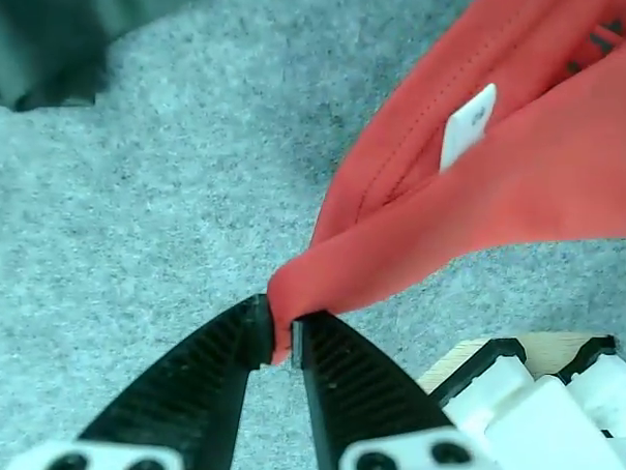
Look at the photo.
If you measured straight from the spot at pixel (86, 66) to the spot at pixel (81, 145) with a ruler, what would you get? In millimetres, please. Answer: Approximately 28 mm
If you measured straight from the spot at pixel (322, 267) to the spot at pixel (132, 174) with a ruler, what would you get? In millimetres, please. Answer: Approximately 68 mm
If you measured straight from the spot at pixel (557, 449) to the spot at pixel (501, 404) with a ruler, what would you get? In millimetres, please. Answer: Approximately 27 mm
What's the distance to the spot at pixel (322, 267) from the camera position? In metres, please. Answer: Approximately 0.137 m
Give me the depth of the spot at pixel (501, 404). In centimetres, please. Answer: Approximately 21.5 cm
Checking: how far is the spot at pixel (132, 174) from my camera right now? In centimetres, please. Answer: Approximately 14.8 cm
